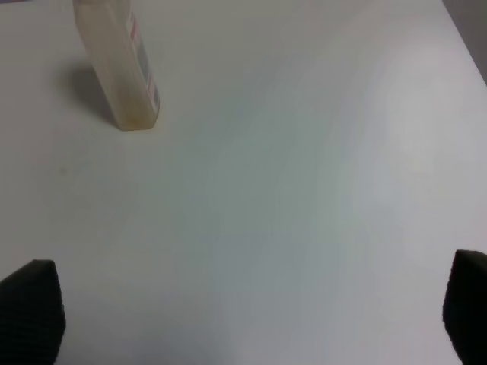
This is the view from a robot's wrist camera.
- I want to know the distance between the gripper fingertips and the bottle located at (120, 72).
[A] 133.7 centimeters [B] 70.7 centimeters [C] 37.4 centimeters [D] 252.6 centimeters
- C
